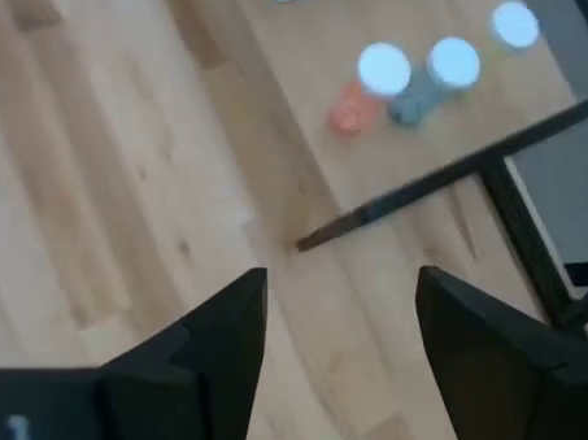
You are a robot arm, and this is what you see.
(1) Give your best guess for how wide the pale bluish cap @ (383, 68) is. I need it in centimeters. Use a full sentence.
Solution: Measured across, the pale bluish cap @ (383, 68) comes to 2.6 cm.
